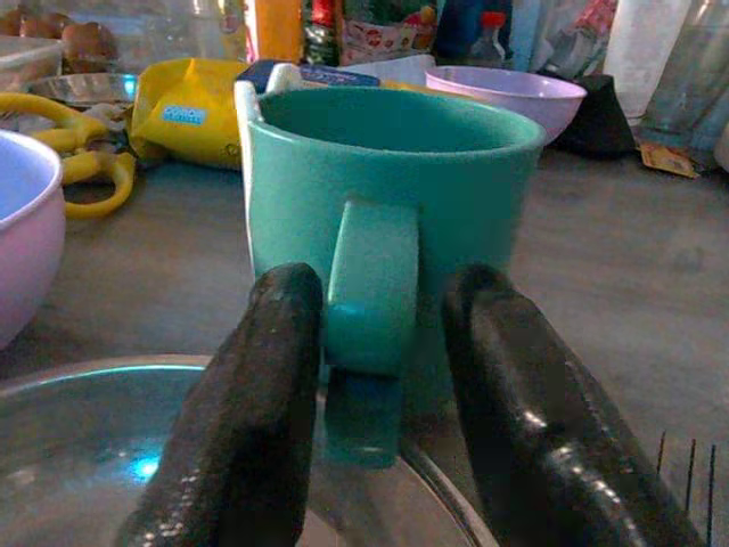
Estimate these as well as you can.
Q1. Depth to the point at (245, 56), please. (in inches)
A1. 21 inches

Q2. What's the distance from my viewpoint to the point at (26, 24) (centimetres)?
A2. 55 centimetres

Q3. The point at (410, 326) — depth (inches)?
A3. 3 inches

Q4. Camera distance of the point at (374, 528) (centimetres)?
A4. 11 centimetres

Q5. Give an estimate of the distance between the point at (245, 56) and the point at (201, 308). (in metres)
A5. 0.44 metres

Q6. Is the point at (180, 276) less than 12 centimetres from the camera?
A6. no

